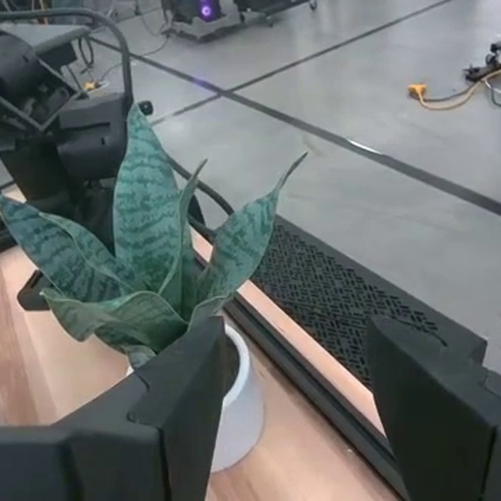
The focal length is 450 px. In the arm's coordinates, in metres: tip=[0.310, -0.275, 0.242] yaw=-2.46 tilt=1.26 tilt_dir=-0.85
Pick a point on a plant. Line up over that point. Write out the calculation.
Plant: pixel (131, 297)
Going straight down, the gripper lands: below the picture
Gap right in the picture ≈ -0.079 m
Gap up in the picture ≈ 0.086 m
Picture right, in the arm's axes = (cos(yaw), sin(yaw)) = (cos(-2.46), sin(-2.46)) = (-0.777, -0.630)
Picture up, in the arm's axes = (-sin(yaw), cos(yaw)) = (0.630, -0.777)
Move = gap right × picture right + gap up × picture up = -0.079 × (-0.777, -0.630) + 0.086 × (0.630, -0.777) = (0.116, -0.017) m
Target = tip + move = (0.310, -0.275) + (0.116, -0.017) = (0.426, -0.292) m
Length of the move = √(0.116² + (-0.017)²) = 0.117 m
Already lined up (within 0.02 m)? 0.117 ≥ 0.02, so no
